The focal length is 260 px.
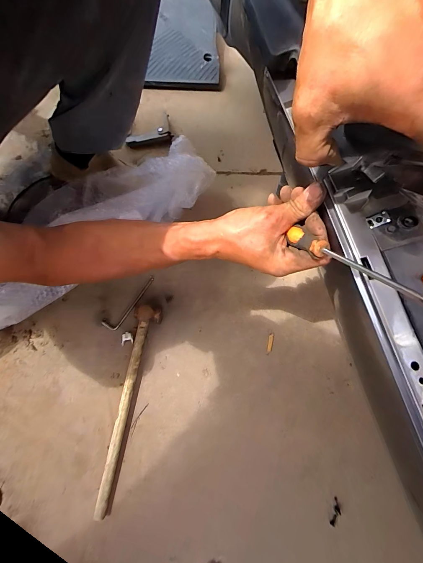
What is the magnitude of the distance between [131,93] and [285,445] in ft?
2.382

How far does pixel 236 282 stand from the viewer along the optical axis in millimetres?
597

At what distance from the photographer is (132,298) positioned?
57.5 cm

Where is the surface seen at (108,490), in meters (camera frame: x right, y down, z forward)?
(-0.182, 0.370, 0.452)

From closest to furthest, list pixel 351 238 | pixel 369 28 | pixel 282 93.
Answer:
pixel 369 28
pixel 351 238
pixel 282 93

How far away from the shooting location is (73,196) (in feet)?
1.869

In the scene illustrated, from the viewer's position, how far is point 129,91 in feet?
1.476

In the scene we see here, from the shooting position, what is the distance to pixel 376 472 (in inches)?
19.36

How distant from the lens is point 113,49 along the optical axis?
0.380 meters

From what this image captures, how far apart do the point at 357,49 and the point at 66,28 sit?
1.329 ft

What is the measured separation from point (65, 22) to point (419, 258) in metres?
0.511

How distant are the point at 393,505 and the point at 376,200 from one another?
576mm

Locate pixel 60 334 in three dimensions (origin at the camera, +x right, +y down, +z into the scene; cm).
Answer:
(-33.1, 11.6, 55.7)

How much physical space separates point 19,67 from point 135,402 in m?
0.597

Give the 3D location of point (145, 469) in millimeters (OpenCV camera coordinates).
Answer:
(-122, 349, 473)

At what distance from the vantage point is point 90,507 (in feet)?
1.467

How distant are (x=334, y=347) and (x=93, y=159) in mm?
670

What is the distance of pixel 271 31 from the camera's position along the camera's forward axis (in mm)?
284

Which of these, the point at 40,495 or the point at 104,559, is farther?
the point at 40,495

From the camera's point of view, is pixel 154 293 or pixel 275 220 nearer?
pixel 275 220

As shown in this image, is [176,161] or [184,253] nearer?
[184,253]

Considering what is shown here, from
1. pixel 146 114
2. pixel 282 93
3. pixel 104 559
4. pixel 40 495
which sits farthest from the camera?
pixel 146 114

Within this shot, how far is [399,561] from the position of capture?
47.1 cm
